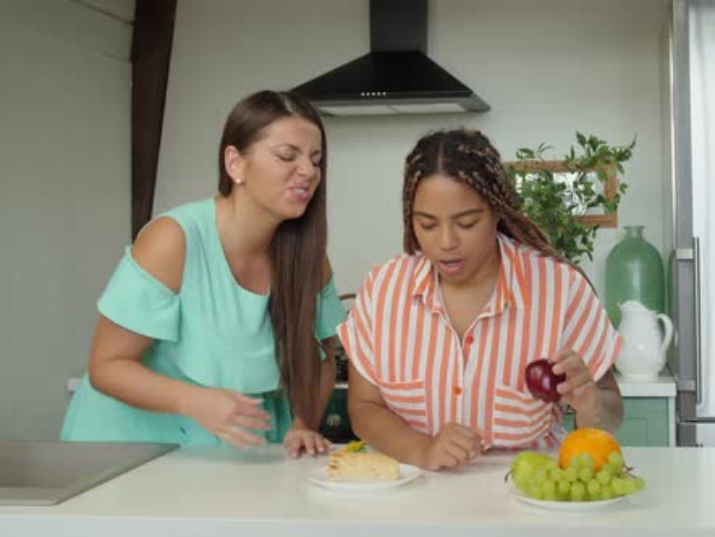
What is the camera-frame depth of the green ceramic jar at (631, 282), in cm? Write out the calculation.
Opposite edges: (642, 226), (615, 326)
True size across the view ≈ 37.1 cm
Size in pixels = √((642 − 615)² + (326 − 226)²) = 104 px
Focal length ≈ 1100 px
Distance = focal length × true size ÷ size in pixels = 1100 × 37.1 ÷ 104 = 392.4 cm
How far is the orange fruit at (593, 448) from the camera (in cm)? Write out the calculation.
Opposite edges: (558, 449), (621, 449)
True size across the view ≈ 9.3 cm
Size in pixels = 621 − 558 = 63 px
Distance = focal length × true size ÷ size in pixels = 1100 × 9.3 ÷ 63 = 162.4 cm
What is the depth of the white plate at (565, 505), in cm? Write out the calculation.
Opposite edges: (512, 495), (627, 498)
True size across the view ≈ 16.1 cm
Size in pixels = √((627 − 512)² + (498 − 495)²) = 115 px
Distance = focal length × true size ÷ size in pixels = 1100 × 16.1 ÷ 115 = 154.0 cm
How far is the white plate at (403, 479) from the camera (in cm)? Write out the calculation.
Opposite edges: (308, 479), (421, 476)
True size across the view ≈ 17.3 cm
Size in pixels = √((421 − 308)² + (479 − 476)²) = 113 px
Distance = focal length × true size ÷ size in pixels = 1100 × 17.3 ÷ 113 = 168.4 cm
